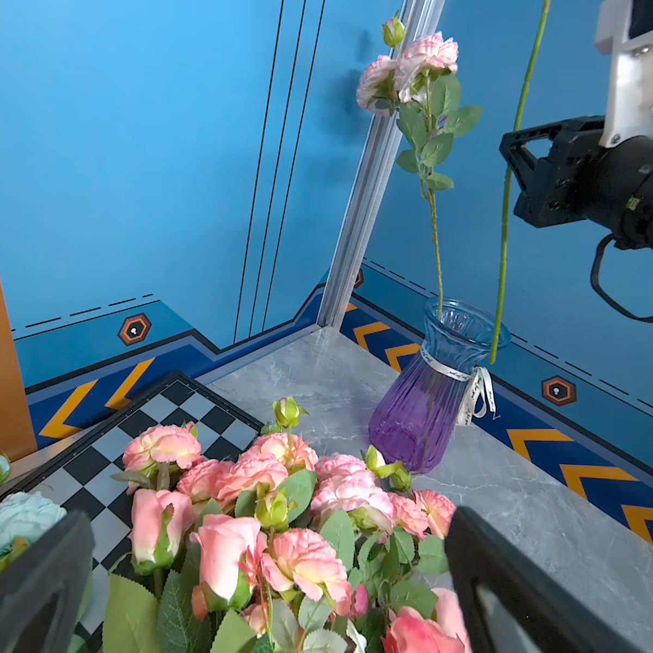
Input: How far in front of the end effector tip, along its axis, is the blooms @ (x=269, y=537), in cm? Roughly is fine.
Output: 12
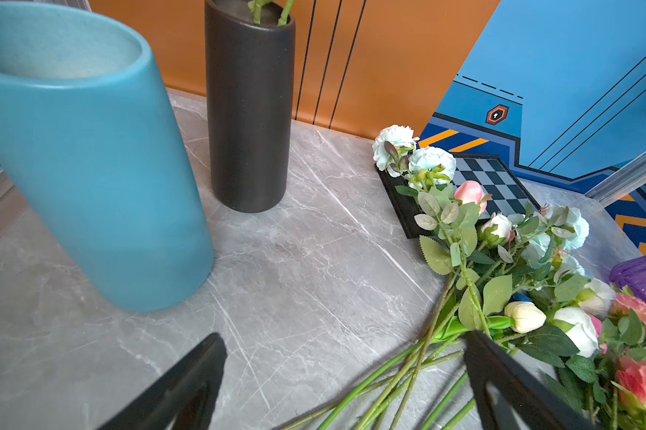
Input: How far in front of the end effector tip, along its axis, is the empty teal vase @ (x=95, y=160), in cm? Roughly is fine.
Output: 5
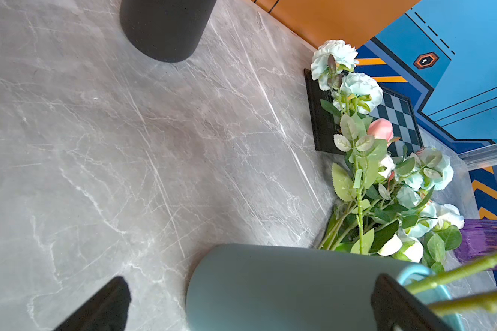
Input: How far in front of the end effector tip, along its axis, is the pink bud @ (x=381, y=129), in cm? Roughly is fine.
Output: 32
